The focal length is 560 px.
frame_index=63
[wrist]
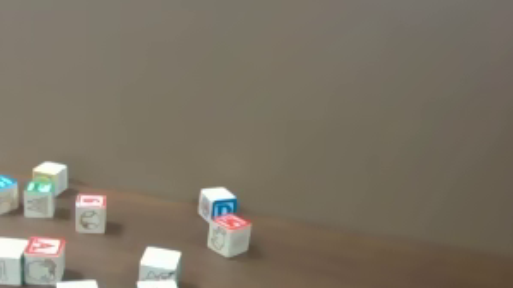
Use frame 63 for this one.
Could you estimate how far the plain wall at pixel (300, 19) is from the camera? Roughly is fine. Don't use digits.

Fifty-eight centimetres

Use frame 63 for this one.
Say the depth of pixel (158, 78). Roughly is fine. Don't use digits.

Sixty-one centimetres

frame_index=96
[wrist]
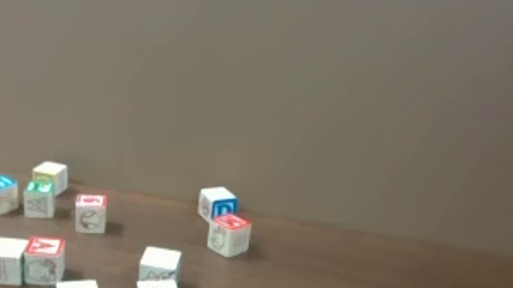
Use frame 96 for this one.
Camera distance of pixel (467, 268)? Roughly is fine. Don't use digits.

Fifty-nine centimetres

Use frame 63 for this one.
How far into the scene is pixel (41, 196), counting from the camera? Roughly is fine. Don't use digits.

Fifty-four centimetres

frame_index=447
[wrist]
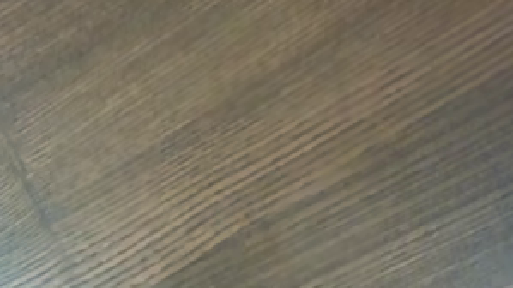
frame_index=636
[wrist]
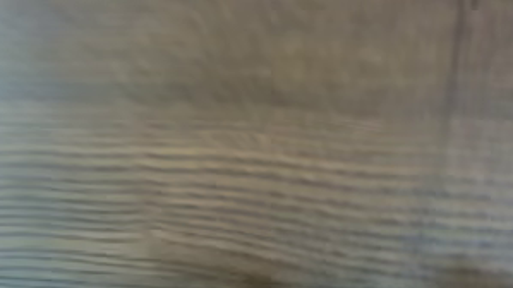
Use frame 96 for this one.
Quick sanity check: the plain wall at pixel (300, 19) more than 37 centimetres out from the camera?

Yes

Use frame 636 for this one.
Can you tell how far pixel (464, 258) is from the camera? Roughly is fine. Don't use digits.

Sixteen centimetres

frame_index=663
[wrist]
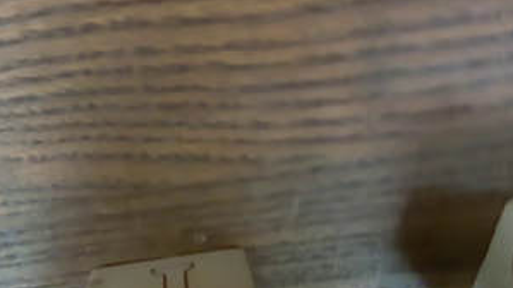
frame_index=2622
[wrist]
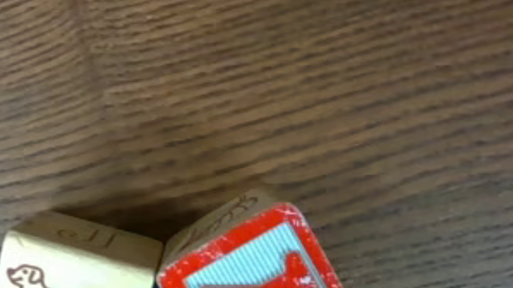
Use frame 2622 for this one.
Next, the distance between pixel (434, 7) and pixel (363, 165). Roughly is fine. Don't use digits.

Four centimetres

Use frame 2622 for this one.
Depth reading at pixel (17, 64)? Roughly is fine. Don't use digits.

Thirteen centimetres

